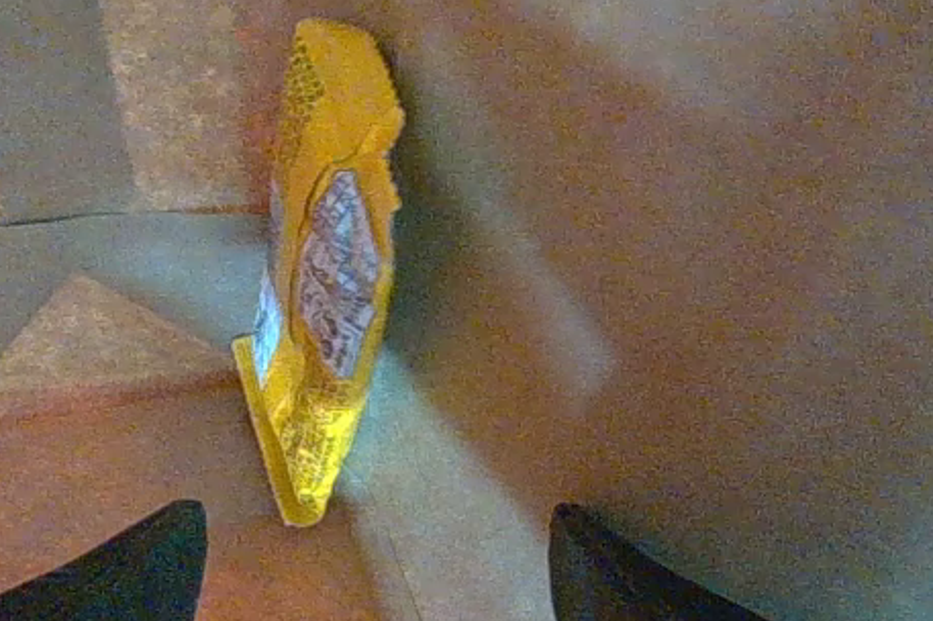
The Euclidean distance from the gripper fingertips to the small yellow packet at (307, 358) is 5.8 centimeters.
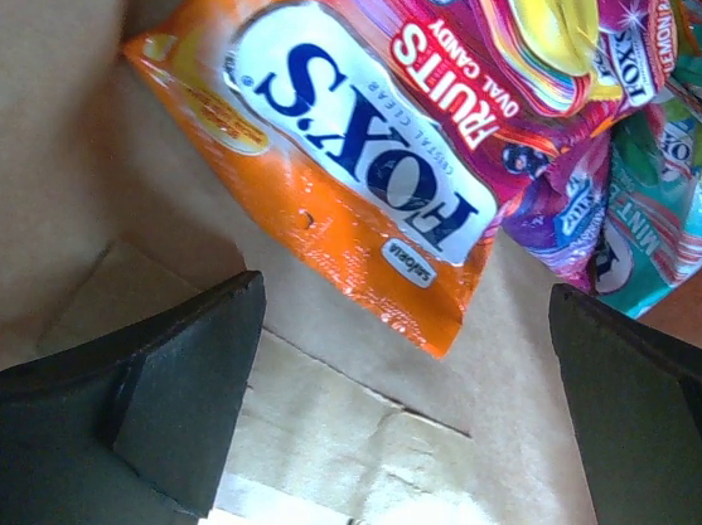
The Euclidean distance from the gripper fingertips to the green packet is 12.7 centimeters.
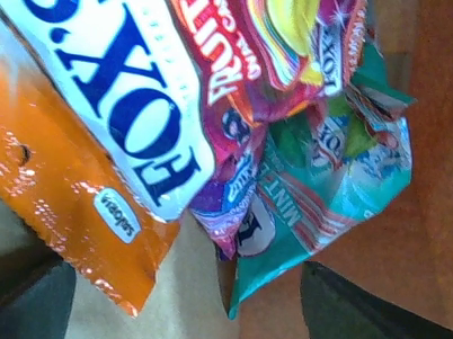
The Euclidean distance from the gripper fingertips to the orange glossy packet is 7.4 centimeters.
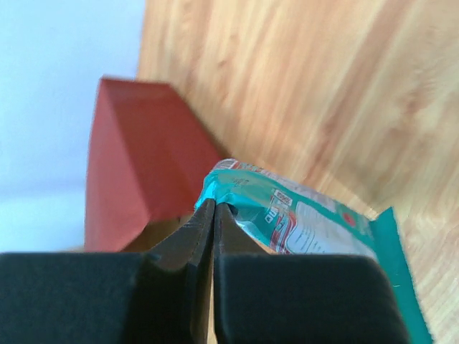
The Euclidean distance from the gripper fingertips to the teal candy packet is 3.7 centimeters.
